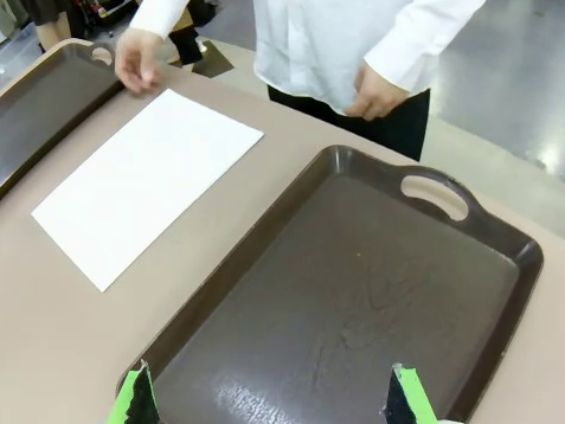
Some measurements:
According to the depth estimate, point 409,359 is 38.3 centimeters from the camera.
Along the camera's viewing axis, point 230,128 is 60.4 centimeters out.
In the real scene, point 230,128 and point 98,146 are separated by 21.5 centimeters, point to point.
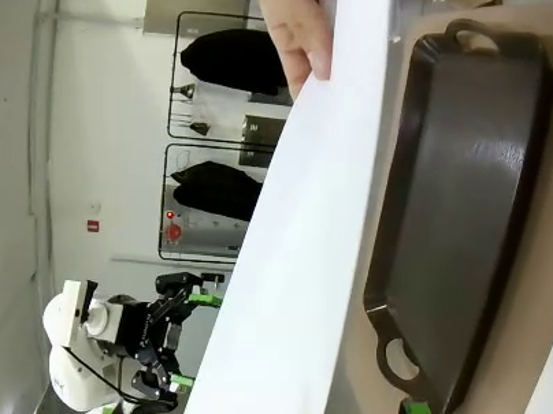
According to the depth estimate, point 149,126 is 392.9 centimeters from the camera.
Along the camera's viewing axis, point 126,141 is 396.3 centimeters out.
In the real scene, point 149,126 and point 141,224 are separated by 88.4 centimeters, point to point.
